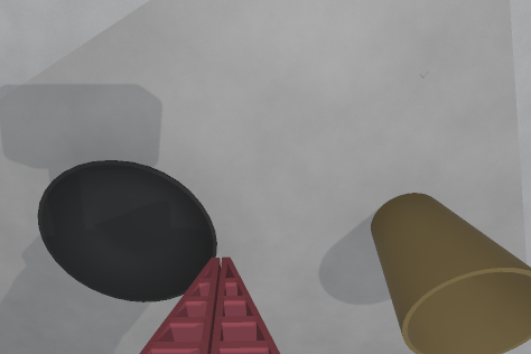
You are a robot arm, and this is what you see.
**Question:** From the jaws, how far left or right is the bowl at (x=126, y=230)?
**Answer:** For the bowl: 0.094 metres to the left.

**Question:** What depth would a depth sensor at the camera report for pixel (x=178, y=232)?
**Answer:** 0.276 metres, roughly.

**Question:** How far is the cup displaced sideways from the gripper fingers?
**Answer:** 0.165 metres to the right to line up with the cup.

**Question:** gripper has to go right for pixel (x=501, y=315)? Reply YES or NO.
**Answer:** YES

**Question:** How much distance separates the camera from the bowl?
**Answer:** Estimated at 0.276 metres.

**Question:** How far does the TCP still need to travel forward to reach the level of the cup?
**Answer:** The cup: 0.064 metres.

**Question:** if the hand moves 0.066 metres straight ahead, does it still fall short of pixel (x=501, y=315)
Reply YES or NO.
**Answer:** NO

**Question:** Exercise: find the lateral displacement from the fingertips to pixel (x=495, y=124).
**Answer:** I'd say 0.185 metres to the right.

